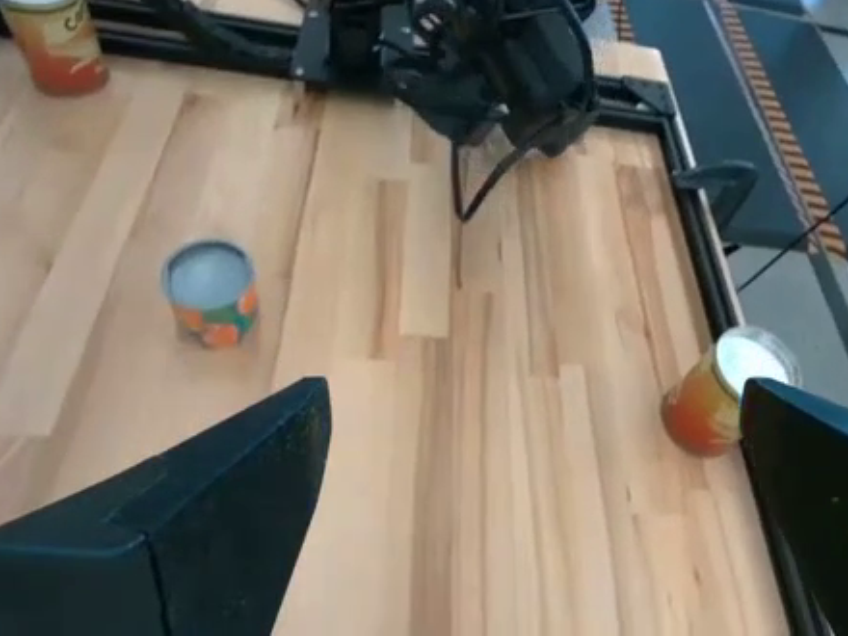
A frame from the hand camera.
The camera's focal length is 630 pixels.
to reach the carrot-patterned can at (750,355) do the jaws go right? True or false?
true
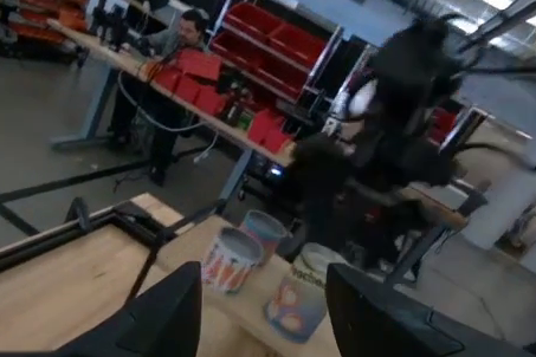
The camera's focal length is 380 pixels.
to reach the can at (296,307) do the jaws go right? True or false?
true
